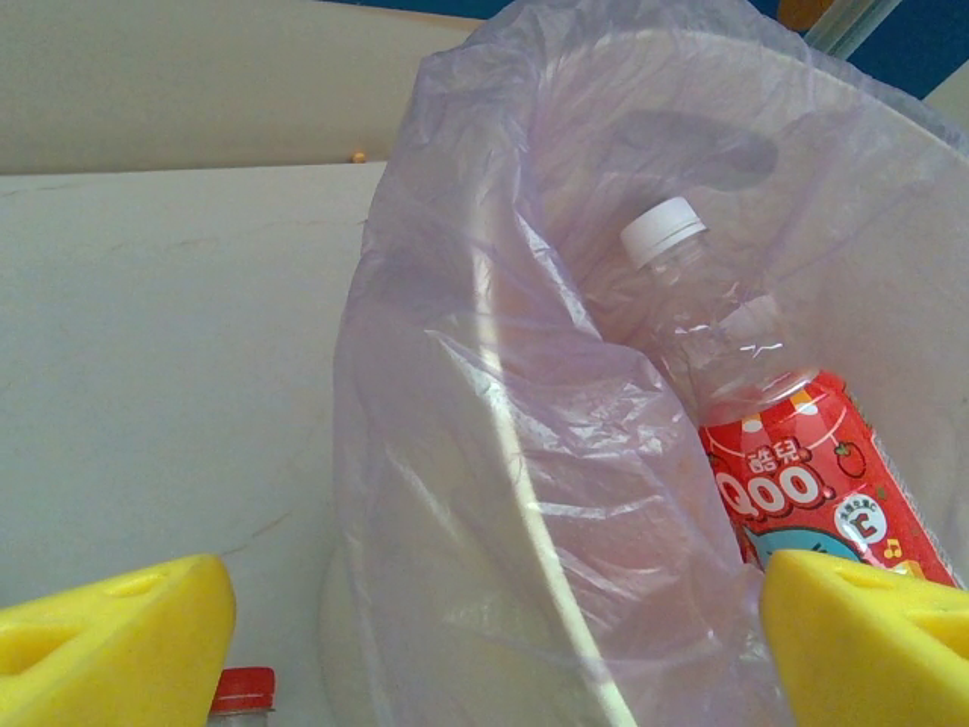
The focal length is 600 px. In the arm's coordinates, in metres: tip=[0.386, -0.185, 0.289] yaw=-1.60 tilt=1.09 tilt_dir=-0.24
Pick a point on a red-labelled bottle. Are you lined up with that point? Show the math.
Red-labelled bottle: at (788, 470)
Going straight down, the gripper lands at: (295, 712)
Offset right in the picture ≈ 0.132 m
Offset up in the picture ≈ 0.063 m
Picture right, in the arm's axes = (cos(yaw), sin(yaw)) = (cos(-1.60), sin(-1.60)) = (-0.029, -1.000)
Picture up, in the arm's axes = (-sin(yaw), cos(yaw)) = (1.000, -0.029)
Move = offset right · picture right + offset up · picture up = 0.132 · (-0.029, -1.000) + 0.063 · (1.000, -0.029) = (0.059, -0.134) m
Target = tip + move = (0.386, -0.185) + (0.059, -0.134) = (0.445, -0.319) m
Distance to move = √(0.059² + (-0.134)²) = 0.146 m
Lined up (within 0.02 m)? 0.146 ≥ 0.02, so no
